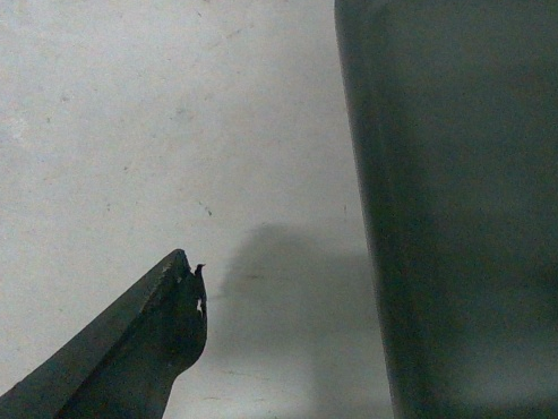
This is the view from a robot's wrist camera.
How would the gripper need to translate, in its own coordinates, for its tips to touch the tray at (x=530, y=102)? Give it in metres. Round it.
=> 0.05 m to the right, 0.01 m up and 0.05 m forward
